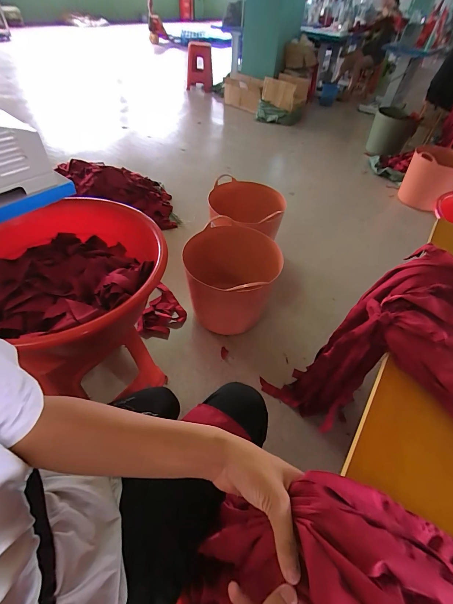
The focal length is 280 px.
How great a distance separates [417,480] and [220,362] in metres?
0.960

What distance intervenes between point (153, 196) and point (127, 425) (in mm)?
1885

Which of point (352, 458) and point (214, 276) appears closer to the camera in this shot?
point (352, 458)

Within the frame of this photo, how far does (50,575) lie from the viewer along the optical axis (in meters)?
0.315

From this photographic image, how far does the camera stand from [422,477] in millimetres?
388

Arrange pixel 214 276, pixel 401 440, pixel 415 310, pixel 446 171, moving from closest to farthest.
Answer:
pixel 401 440
pixel 415 310
pixel 214 276
pixel 446 171

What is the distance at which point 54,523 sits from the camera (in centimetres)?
35.1

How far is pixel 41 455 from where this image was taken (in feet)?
0.991

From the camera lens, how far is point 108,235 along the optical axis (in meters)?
0.912

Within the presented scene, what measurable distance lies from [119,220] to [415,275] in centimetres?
83.5

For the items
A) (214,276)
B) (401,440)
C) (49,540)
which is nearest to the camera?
(49,540)

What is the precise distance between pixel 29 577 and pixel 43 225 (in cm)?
88.4

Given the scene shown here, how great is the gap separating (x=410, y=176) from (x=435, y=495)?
2.470 meters

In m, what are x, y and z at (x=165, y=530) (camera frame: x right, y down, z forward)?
(-0.093, 0.348, 0.426)

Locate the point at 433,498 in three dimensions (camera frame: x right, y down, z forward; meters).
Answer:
(0.276, 0.262, 0.373)

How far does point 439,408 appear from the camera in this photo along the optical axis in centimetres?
42.3

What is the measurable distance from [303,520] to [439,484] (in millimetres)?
254

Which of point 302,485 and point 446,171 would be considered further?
point 446,171

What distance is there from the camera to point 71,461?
0.997 feet

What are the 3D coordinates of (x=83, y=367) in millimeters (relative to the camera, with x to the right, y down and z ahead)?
(-386, 175, 751)

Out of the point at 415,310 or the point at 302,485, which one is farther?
the point at 415,310

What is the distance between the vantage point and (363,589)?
0.227 meters

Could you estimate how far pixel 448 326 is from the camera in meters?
0.450
